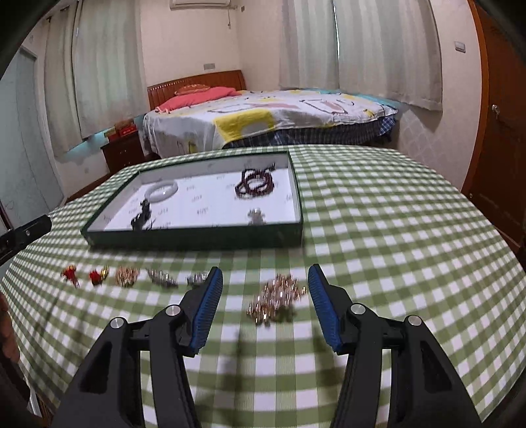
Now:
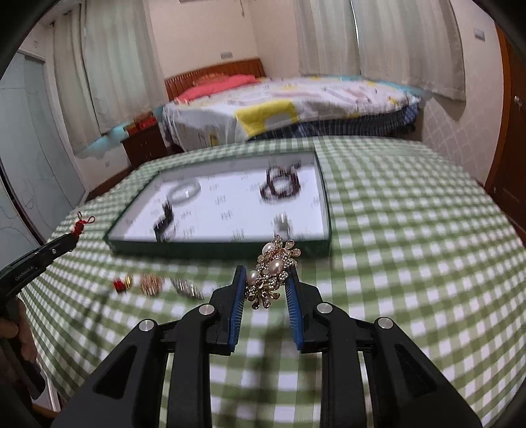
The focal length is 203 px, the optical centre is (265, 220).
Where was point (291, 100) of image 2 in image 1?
[269, 110]
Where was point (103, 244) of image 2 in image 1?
[81, 240]
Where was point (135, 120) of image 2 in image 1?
[116, 127]
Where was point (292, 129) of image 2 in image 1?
[268, 137]
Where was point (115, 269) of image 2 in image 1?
[92, 263]
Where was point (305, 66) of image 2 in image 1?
[285, 80]
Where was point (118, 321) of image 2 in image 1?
[92, 313]
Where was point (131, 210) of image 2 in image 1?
[110, 208]
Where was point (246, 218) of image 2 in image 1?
[221, 213]
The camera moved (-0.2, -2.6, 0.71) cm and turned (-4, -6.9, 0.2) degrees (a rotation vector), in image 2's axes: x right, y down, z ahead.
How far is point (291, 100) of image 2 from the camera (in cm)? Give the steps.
In image 1: (269, 110)
Lens distortion: too large to triangulate
Depth ≈ 60.1 cm
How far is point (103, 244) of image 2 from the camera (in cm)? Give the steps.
In image 1: (81, 240)
Lens distortion: too large to triangulate
Depth ≈ 28.8 cm
